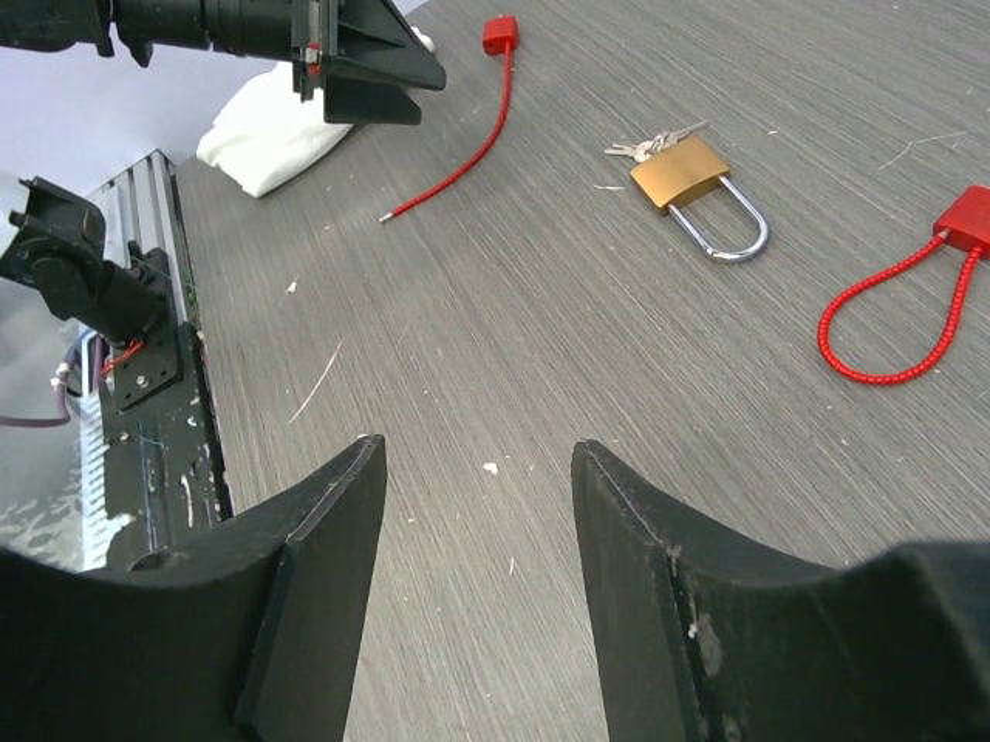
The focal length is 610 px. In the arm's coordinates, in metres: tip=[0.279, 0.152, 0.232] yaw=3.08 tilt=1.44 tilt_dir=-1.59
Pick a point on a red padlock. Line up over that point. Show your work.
Red padlock: pixel (964, 224)
Spot straight below the gripper: (608, 617)
Gap right in the image ≈ 0.227 m
Gap up in the image ≈ 0.192 m
Image right, in the arm's axes = (cos(yaw), sin(yaw)) = (cos(3.08), sin(3.08)) = (-0.998, 0.062)
Image up, in the arm's axes = (-sin(yaw), cos(yaw)) = (-0.062, -0.998)
Move = gap right × image right + gap up × image up = 0.227 × (-0.998, 0.062) + 0.192 × (-0.062, -0.998) = (-0.238, -0.178) m
Target = tip + move = (0.279, 0.152) + (-0.238, -0.178) = (0.041, -0.026) m
Distance to move = √((-0.238)² + (-0.178)²) = 0.297 m
Lined up before the move (within 0.02 m)? 0.297 ≥ 0.02, so no
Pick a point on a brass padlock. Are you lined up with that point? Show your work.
Brass padlock: pixel (686, 170)
Spot straight below the gripper: (608, 617)
Gap right in the image ≈ 0.090 m
Gap up in the image ≈ 0.294 m
Image right, in the arm's axes = (cos(yaw), sin(yaw)) = (cos(3.08), sin(3.08)) = (-0.998, 0.062)
Image up, in the arm's axes = (-sin(yaw), cos(yaw)) = (-0.062, -0.998)
Move = gap right × image right + gap up × image up = 0.090 × (-0.998, 0.062) + 0.294 × (-0.062, -0.998) = (-0.108, -0.288) m
Target = tip + move = (0.279, 0.152) + (-0.108, -0.288) = (0.171, -0.136) m
Distance to move = √((-0.108)² + (-0.288)²) = 0.308 m
Lined up (within 0.02 m)? 0.308 ≥ 0.02, so no
